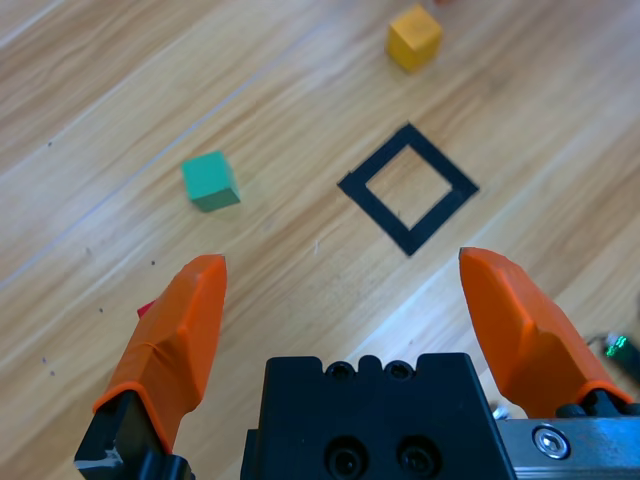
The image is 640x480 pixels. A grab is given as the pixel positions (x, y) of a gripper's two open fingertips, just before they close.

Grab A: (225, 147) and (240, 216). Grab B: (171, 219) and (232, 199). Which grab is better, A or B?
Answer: A

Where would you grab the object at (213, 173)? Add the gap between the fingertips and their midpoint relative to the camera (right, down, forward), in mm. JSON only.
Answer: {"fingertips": [[185, 195], [245, 177]], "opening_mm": 63, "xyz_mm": [-103, -56, 393]}

